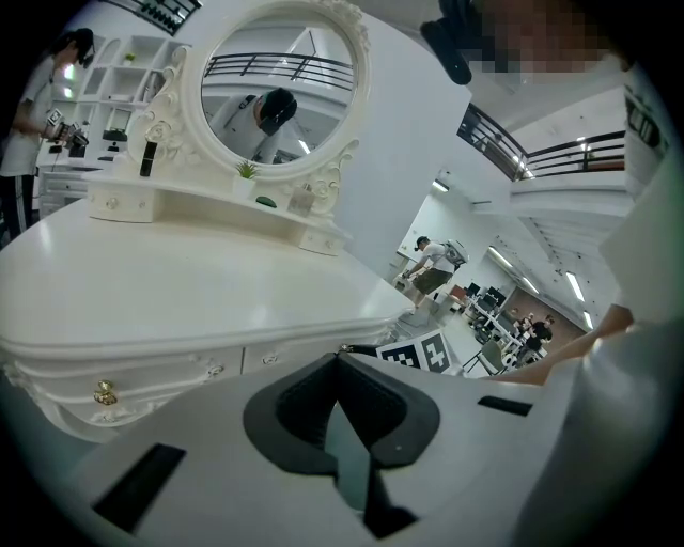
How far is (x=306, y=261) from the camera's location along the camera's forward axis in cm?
42.6

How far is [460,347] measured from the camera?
99.84 inches

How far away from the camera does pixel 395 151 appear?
658 millimetres

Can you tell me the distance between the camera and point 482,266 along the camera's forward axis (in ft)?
12.177

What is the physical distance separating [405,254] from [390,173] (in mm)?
2604

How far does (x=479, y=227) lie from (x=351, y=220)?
412.4 centimetres

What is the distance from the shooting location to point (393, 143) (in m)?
0.641

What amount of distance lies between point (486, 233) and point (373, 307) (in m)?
4.593

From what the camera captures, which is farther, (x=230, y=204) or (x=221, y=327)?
(x=230, y=204)

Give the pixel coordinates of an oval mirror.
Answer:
(284, 96)

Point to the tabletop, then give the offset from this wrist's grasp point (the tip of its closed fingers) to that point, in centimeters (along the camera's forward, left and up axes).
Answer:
(192, 287), offset (6.1, 20.4, 3.4)

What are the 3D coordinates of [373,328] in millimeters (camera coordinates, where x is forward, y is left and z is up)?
(357, -78, -127)

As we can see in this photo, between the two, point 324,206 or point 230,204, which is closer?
point 230,204

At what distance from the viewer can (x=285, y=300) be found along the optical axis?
0.245 meters

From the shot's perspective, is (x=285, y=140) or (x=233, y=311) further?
(x=285, y=140)

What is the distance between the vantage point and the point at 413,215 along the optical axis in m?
0.818

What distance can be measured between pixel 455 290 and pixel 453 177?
8.241ft

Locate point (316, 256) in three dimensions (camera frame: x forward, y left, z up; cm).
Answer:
(49.2, 7.1, 5.1)

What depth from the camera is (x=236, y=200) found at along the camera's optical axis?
0.312 meters
